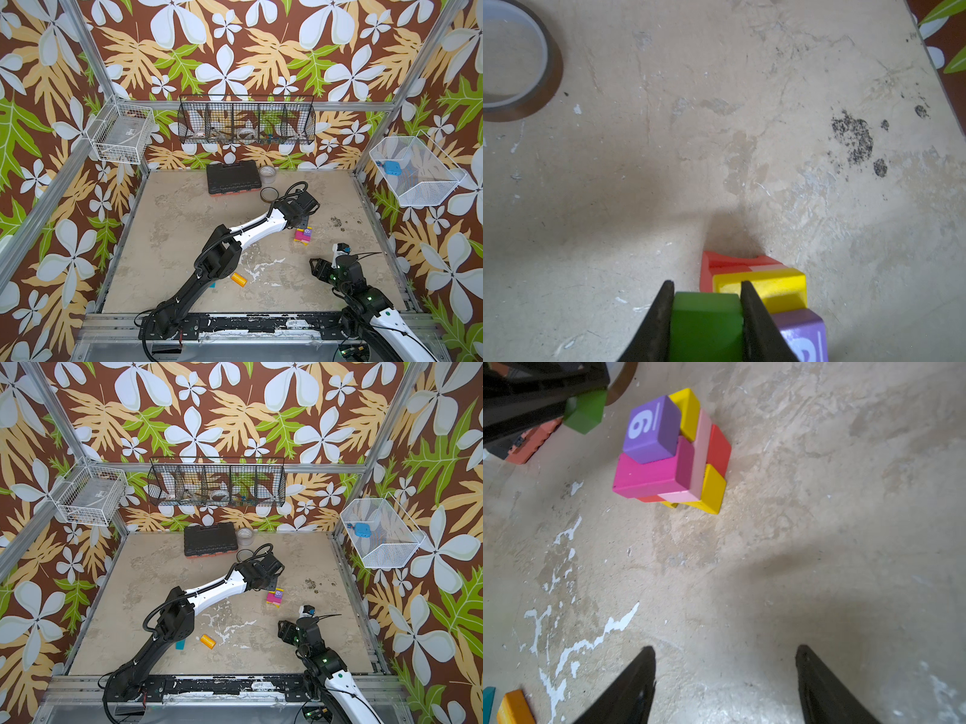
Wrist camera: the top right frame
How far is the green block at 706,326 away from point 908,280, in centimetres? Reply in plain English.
Measured point to point, the green block at 706,326 and point 908,280 are 26.0 centimetres apart.
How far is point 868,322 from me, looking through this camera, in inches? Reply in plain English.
The camera sees point 868,322 at a depth of 8.4 inches.
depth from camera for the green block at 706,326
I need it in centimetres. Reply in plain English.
In camera coordinates, the green block at 706,326 has a depth of 7.1 centimetres.
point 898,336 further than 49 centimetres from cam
no
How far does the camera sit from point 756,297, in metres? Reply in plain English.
Point 756,297 sits 0.084 metres from the camera.
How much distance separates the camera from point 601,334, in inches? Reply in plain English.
From the lens, point 601,334 is about 5.9 inches away.
